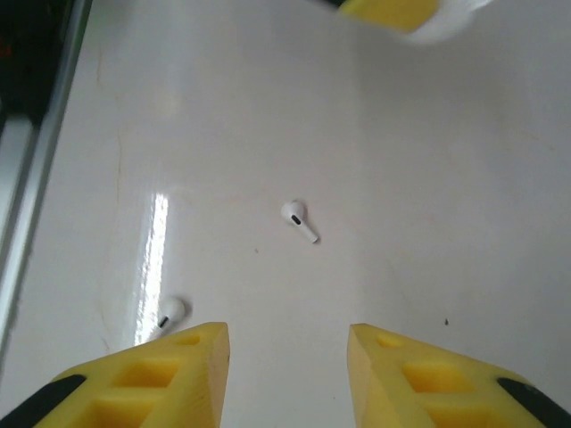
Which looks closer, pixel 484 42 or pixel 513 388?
pixel 513 388

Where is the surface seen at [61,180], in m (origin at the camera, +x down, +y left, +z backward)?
(-0.024, 0.165, -0.259)

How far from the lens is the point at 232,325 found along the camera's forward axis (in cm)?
22.2

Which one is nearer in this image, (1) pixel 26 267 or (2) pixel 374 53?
(1) pixel 26 267

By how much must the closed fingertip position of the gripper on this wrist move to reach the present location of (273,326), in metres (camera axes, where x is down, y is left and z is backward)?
(0.038, 0.007, -0.128)

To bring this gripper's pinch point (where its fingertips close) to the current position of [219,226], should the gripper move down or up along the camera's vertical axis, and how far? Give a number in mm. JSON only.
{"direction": "up", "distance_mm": 25}

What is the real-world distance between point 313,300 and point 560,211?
0.181m

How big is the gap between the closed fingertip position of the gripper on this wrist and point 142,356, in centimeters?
3.8

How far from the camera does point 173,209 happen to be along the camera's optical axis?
0.249 meters

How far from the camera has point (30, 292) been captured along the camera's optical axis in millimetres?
233

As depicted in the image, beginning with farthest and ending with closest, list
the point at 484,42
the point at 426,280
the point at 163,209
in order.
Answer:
the point at 484,42 → the point at 163,209 → the point at 426,280

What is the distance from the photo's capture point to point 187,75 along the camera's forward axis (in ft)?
0.933

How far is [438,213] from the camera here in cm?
24.1

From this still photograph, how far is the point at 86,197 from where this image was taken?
0.832 ft

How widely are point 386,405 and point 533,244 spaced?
0.228 metres

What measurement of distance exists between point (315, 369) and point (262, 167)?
141 millimetres

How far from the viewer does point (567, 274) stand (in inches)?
8.88

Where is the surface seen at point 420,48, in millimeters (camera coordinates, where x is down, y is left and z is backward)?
(-135, -114, -285)

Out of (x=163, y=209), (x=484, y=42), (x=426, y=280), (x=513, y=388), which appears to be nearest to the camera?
(x=513, y=388)

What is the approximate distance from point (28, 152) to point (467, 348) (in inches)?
13.45

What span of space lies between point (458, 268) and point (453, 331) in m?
0.040

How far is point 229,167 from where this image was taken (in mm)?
257

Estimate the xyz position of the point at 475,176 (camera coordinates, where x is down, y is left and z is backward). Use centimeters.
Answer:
(-2.5, -13.8, -24.9)

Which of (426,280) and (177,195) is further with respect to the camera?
(177,195)

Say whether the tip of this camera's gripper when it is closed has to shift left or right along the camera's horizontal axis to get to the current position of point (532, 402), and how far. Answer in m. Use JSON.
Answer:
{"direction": "right", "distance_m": 0.039}

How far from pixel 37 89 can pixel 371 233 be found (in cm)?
28.6

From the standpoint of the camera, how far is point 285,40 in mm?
292
